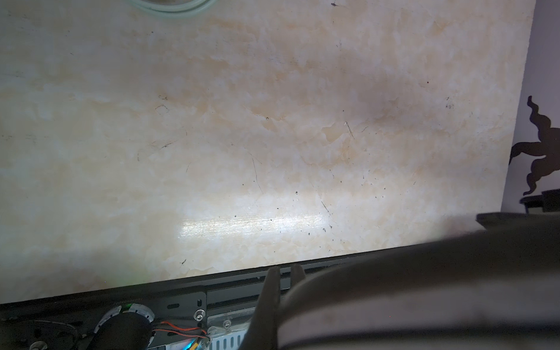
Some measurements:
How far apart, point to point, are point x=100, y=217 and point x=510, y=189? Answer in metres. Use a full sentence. Point x=510, y=189 lies at a distance from point x=100, y=217 of about 0.941 m.
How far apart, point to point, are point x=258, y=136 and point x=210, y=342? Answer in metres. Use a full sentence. Point x=210, y=342 lies at a distance from point x=258, y=136 of about 0.302 m.
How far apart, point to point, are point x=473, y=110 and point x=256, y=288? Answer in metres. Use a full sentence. Point x=256, y=288 lies at a distance from point x=473, y=110 of about 0.599 m.
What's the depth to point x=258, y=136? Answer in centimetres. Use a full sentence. The camera is separated from point x=258, y=136 by 30.7 cm.
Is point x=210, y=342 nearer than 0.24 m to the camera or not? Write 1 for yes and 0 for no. 0
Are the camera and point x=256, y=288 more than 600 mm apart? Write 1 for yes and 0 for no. 0
